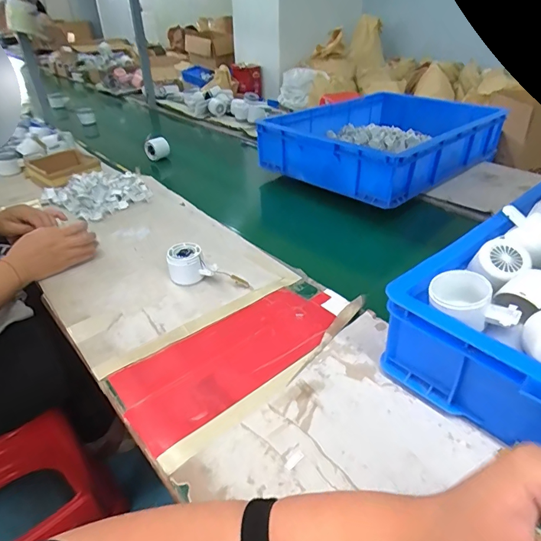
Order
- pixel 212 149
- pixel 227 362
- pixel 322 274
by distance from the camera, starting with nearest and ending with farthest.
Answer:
1. pixel 227 362
2. pixel 322 274
3. pixel 212 149

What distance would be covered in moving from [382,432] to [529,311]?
19.1 cm

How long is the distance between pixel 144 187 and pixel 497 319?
33.97 inches

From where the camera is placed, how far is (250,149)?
4.560ft

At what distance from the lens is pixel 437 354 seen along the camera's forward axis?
1.417 ft

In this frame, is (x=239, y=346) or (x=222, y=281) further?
(x=222, y=281)

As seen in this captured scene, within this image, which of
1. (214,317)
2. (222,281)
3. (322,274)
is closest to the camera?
(214,317)

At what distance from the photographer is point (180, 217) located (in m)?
0.884

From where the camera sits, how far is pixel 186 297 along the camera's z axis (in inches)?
25.69

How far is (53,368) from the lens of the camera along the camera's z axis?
0.716 m

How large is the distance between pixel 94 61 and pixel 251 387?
1.687 m

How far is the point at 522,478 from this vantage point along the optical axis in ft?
0.727

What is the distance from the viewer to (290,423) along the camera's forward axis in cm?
45.1

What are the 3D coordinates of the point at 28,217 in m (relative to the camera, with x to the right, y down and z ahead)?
(-0.478, -0.106, 0.805)

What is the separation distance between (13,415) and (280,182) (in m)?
0.742

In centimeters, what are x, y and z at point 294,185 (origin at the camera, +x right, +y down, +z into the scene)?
(6.0, -21.2, 101.8)

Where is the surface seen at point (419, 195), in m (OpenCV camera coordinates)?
(0.326, -0.163, 0.891)

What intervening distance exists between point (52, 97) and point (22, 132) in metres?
0.431

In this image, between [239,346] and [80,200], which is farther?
[80,200]

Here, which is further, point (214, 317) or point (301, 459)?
point (214, 317)

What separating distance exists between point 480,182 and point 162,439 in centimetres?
89.9

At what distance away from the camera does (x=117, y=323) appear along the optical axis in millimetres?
609

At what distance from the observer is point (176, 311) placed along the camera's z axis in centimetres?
62.5
